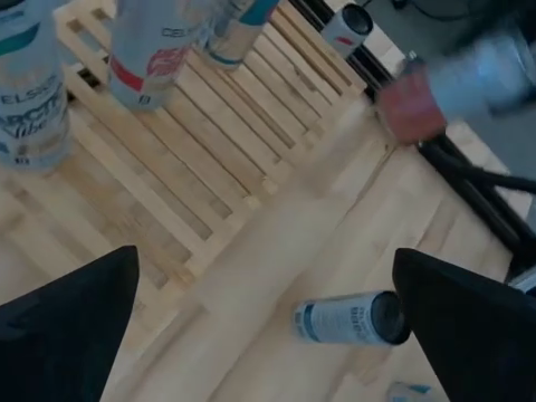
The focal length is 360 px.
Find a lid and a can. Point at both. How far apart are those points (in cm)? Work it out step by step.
Lid: at (390, 324), depth: about 36.9 cm
Can: at (360, 318), depth: about 37.4 cm
Difference across the image: about 3.0 cm
Depth difference = 37.4 - 36.9 = 0.5 cm
Straight-line distance = sqrt(difference across the image^2 + depth difference^2) = sqrt(3.0^2 + 0.5^2) = 3.0 cm
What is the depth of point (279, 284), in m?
0.51
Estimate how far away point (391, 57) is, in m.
0.77
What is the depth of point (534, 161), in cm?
244.8
